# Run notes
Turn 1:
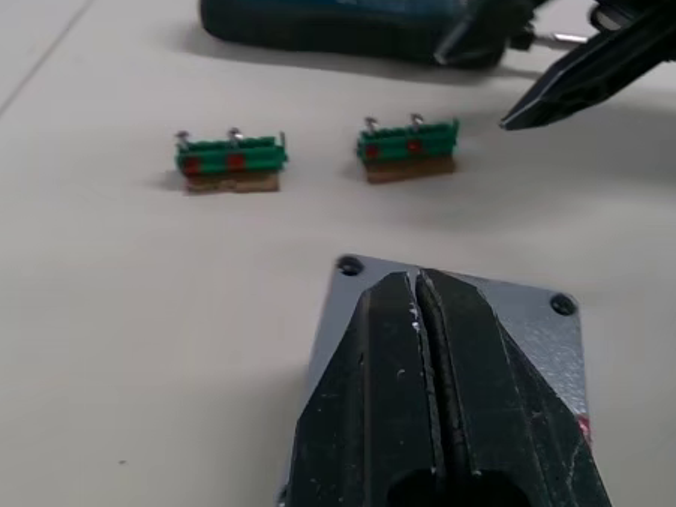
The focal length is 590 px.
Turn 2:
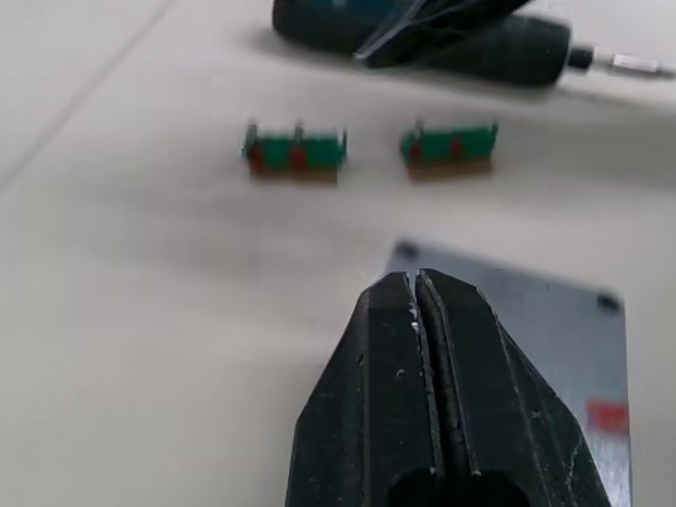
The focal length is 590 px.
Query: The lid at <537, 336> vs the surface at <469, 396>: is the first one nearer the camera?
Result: No
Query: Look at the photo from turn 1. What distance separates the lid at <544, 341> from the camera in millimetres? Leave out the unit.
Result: 146
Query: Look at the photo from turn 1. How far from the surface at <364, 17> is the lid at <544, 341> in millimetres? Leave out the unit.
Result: 232
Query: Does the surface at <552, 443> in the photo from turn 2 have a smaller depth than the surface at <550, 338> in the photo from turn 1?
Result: Yes
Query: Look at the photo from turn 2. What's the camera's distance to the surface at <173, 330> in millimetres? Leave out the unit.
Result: 221
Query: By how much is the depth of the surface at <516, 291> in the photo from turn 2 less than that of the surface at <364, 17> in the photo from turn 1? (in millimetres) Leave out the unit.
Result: 142
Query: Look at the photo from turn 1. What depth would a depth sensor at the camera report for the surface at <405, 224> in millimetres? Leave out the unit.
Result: 258
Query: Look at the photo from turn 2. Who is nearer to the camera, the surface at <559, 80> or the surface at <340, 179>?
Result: surface at <340, 179>
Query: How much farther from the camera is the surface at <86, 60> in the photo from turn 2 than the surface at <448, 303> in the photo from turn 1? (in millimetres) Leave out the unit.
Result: 266
